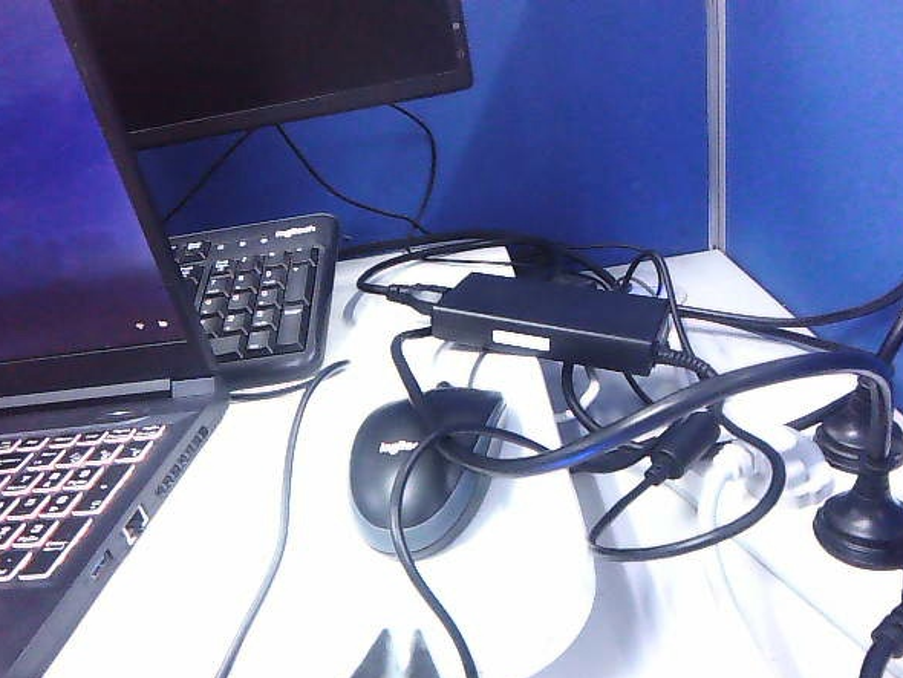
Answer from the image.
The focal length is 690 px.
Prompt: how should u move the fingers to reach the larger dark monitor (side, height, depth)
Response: left: 16.8 centimeters, up: 1.2 centimeters, forward: 40.0 centimeters

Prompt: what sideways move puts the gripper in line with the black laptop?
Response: left: 20.1 centimeters

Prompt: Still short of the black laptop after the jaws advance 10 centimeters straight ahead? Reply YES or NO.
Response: YES

